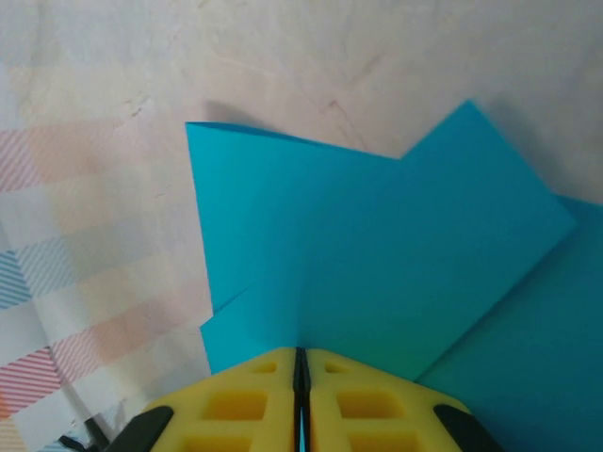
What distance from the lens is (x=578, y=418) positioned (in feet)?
0.168

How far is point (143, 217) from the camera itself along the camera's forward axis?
0.141 m

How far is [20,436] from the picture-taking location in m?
0.601

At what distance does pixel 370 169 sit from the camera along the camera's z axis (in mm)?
61

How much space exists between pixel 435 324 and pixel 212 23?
0.075 m

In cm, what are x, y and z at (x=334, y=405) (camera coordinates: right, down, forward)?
(0.7, 3.1, 6.4)

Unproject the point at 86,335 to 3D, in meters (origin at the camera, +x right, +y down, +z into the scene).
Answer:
(-0.180, 0.093, 0.314)

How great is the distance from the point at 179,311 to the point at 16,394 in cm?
64.5

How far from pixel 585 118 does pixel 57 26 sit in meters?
0.175

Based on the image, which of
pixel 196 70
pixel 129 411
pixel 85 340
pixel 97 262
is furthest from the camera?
pixel 85 340

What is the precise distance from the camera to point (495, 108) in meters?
0.047

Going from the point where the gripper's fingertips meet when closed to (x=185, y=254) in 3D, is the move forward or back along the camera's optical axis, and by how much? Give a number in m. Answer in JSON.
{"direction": "forward", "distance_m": 0.032}

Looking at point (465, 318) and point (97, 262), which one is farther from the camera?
point (97, 262)

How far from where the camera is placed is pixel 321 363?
3.11 inches

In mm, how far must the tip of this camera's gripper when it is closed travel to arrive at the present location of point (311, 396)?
27

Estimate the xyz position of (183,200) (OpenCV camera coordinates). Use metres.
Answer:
(-0.035, -0.008, 0.114)

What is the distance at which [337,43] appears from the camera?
2.36 inches

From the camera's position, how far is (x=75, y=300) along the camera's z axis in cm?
29.6

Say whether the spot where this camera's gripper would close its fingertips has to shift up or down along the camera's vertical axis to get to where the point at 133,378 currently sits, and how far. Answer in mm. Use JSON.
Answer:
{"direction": "down", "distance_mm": 62}

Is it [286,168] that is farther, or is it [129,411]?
[129,411]

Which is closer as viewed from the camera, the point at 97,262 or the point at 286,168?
the point at 286,168

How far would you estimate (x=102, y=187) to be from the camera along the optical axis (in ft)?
0.537

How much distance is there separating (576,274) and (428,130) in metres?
0.027

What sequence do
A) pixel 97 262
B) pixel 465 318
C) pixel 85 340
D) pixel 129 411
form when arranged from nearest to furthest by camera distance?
pixel 465 318 < pixel 97 262 < pixel 129 411 < pixel 85 340

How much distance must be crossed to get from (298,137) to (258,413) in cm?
5.4

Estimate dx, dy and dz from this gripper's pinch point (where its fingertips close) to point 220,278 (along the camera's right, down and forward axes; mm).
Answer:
(-23, -21, 12)

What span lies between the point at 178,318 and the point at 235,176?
86 millimetres
